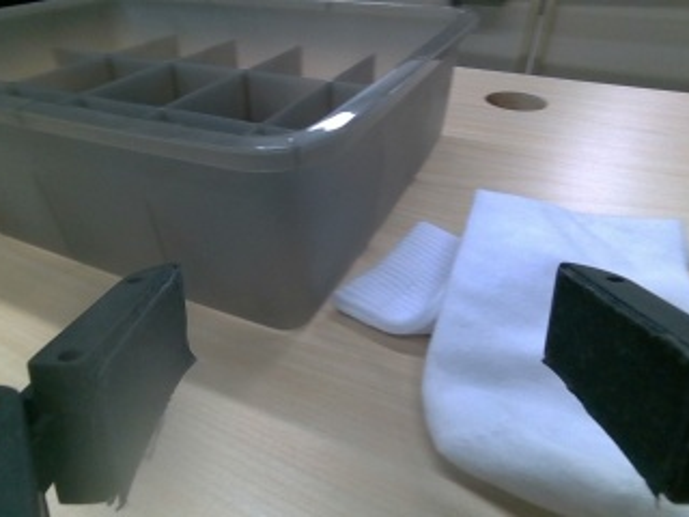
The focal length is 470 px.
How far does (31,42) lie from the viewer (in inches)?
12.68

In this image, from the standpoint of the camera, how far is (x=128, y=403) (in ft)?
0.23

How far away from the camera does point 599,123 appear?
1.136ft

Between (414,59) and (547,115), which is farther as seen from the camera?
(547,115)

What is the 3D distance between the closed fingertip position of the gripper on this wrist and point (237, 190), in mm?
51

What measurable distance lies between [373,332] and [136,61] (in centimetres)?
25.7

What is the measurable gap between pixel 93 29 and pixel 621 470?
17.03 inches

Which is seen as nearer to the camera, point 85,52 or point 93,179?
point 93,179

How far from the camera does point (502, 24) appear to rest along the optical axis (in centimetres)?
85.0

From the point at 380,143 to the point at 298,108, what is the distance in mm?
77

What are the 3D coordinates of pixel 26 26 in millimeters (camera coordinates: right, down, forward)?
(-223, -163, 317)

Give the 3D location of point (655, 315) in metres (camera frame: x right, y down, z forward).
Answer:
(0.050, 0.009, 0.076)

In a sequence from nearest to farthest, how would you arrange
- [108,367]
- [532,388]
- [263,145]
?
[108,367] < [263,145] < [532,388]

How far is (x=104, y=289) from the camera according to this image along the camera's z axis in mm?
193

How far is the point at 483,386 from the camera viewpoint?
147 millimetres

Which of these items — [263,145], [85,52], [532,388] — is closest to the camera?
[263,145]

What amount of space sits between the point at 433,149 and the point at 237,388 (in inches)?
8.52

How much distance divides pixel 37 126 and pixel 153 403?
0.370 feet

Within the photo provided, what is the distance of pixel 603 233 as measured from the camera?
0.19m

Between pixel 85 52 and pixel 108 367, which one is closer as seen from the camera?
pixel 108 367

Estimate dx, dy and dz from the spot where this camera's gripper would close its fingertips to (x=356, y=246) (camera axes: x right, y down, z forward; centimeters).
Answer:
(0.1, -1.2, 9.5)

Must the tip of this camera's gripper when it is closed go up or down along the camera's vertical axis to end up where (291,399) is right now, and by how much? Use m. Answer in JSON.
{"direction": "down", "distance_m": 0.040}

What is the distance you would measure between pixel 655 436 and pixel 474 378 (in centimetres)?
7.8

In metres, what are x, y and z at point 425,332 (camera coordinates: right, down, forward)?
(0.029, 0.027, 0.172)

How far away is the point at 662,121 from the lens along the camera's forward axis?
13.71 inches

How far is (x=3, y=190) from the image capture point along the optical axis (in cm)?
19.3

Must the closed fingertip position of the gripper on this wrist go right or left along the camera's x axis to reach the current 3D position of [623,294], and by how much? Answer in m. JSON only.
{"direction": "right", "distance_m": 0.044}
